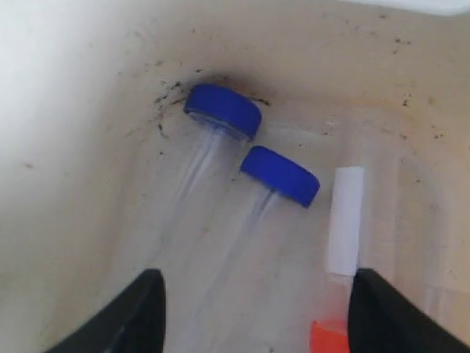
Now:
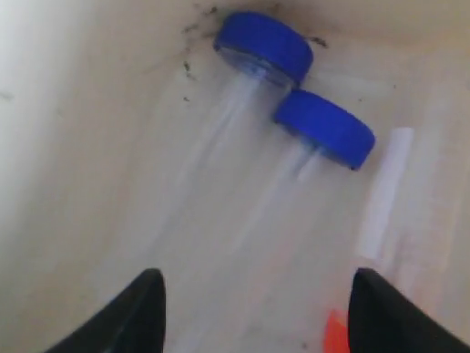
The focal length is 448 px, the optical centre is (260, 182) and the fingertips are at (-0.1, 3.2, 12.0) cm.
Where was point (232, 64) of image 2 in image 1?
[198, 124]
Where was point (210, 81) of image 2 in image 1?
[180, 138]
